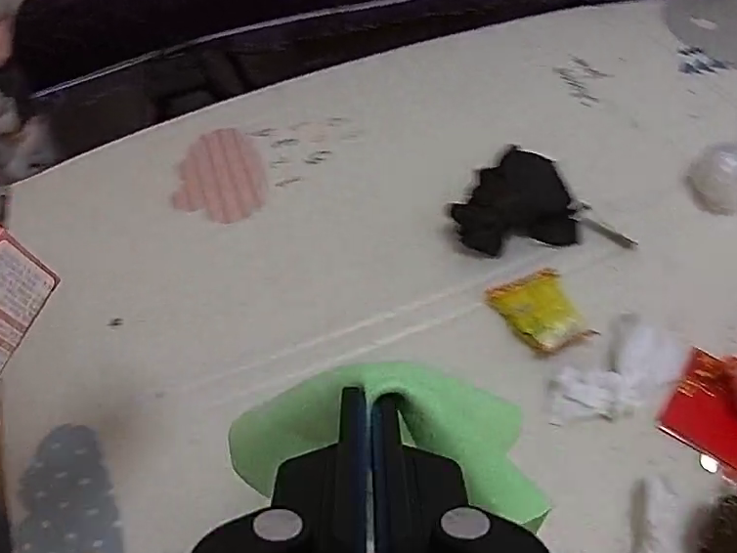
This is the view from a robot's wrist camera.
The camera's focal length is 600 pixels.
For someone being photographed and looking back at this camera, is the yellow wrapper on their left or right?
left
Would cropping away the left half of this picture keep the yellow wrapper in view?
yes
